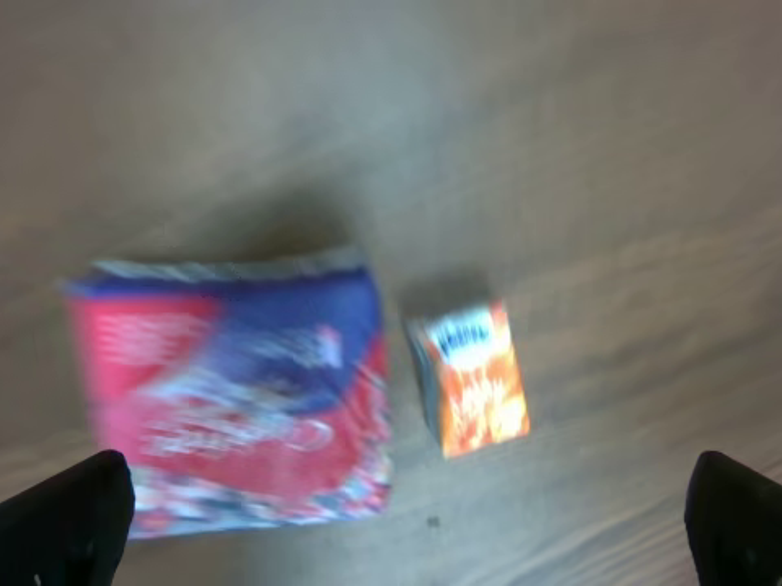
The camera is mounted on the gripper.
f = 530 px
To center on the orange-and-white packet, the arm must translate right.
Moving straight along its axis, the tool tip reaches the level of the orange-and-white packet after 0.150 m.
